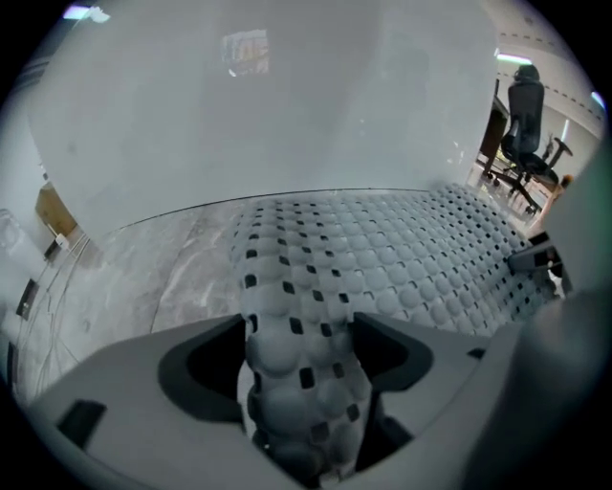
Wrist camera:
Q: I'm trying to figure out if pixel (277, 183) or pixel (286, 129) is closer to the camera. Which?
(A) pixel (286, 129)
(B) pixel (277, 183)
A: A
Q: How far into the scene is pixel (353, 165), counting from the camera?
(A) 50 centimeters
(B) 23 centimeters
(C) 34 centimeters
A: B
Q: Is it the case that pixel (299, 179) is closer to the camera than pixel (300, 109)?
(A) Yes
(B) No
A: B
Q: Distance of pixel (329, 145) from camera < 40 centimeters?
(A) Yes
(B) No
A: A
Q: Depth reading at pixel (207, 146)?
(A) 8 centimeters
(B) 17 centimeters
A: B
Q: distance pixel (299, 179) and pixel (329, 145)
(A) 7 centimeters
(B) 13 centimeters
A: A
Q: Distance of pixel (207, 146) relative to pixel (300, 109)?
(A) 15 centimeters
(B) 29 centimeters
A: A
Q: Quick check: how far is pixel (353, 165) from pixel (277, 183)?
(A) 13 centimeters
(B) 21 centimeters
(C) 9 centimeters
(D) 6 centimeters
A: A
